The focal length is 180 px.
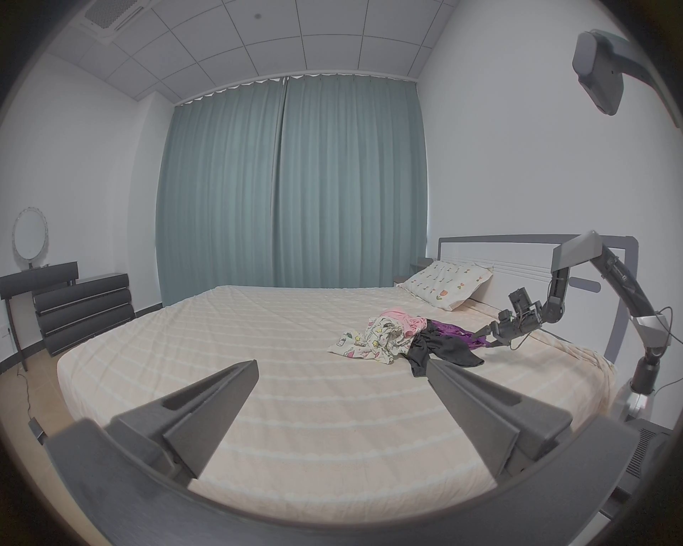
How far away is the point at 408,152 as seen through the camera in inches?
68.32

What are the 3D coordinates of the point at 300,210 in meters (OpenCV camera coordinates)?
(-0.408, -0.637, 1.810)

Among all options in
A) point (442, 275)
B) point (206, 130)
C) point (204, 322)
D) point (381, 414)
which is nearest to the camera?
point (381, 414)

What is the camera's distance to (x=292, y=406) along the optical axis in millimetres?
364

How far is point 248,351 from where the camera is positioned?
1.889 ft

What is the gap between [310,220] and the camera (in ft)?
5.998

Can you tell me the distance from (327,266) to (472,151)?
5.369 ft

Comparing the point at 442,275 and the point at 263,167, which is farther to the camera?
the point at 263,167

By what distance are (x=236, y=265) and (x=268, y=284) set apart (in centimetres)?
43.2

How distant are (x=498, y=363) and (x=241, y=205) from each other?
2.324 m

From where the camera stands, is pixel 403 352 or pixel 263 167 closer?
pixel 403 352

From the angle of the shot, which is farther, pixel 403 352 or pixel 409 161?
pixel 409 161

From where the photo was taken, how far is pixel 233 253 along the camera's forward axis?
186.1 centimetres

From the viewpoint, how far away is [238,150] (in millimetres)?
1683

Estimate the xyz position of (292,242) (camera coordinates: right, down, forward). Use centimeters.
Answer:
(-49.5, -30.8, 185.5)

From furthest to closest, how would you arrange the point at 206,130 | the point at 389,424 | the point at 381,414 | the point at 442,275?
the point at 206,130
the point at 442,275
the point at 381,414
the point at 389,424

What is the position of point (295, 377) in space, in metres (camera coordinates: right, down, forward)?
(-0.128, 0.293, 0.469)

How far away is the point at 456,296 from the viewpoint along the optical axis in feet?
3.121

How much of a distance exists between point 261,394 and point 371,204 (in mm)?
1826

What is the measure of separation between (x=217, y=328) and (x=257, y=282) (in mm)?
1238

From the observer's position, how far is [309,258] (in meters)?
1.885

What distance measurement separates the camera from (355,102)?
5.359ft

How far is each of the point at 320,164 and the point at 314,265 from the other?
3.458 ft
